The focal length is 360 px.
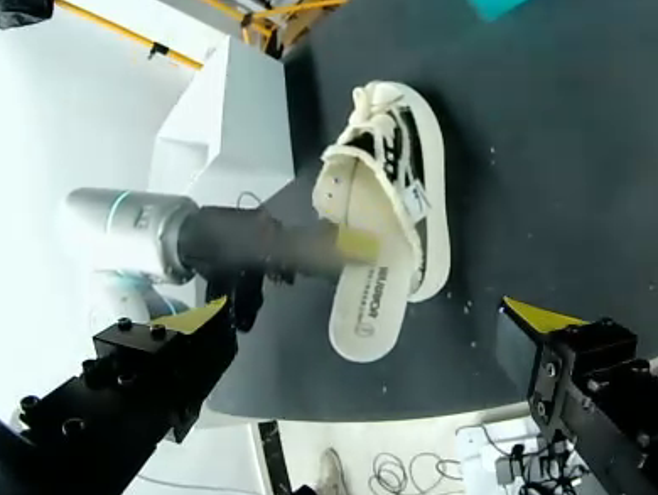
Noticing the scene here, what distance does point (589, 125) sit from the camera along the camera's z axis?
0.832 ft

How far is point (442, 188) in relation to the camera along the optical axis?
1.157ft

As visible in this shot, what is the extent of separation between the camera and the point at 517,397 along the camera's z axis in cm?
28.1

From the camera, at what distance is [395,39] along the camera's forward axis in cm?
45.3

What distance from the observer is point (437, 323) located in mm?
356

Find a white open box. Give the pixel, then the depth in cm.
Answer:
(233, 103), 52.4 cm

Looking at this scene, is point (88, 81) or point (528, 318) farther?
point (88, 81)

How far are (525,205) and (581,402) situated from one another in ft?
0.937

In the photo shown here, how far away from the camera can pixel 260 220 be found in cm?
32.2

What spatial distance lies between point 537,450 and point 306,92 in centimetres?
103.1

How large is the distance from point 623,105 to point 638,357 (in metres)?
0.231

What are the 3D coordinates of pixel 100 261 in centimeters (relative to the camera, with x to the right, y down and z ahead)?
(-26.1, 2.8, 34.8)

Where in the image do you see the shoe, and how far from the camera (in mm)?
[392,195], 307 mm

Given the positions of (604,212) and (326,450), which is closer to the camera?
(604,212)

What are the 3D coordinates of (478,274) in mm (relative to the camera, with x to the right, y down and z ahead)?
(145, 30, 330)

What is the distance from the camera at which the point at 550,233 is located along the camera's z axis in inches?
10.99

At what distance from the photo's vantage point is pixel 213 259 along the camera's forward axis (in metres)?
0.315

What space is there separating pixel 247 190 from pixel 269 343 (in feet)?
0.831
